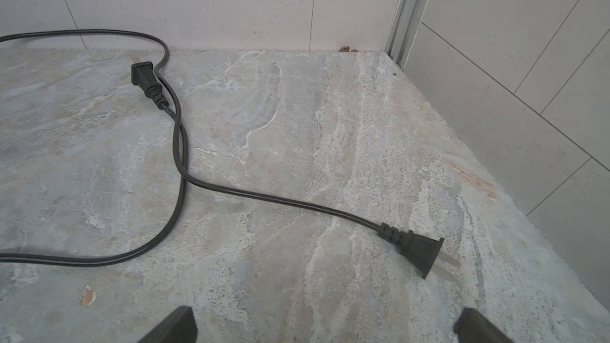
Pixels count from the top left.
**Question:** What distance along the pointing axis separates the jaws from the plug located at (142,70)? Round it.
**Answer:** That'd be 22 cm.

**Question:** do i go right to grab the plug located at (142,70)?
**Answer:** no

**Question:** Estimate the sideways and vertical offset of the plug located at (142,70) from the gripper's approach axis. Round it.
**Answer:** Move 19 cm left and 5 cm up.

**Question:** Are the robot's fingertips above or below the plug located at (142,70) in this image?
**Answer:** In the image, the robot's fingertips are below the plug located at (142,70).

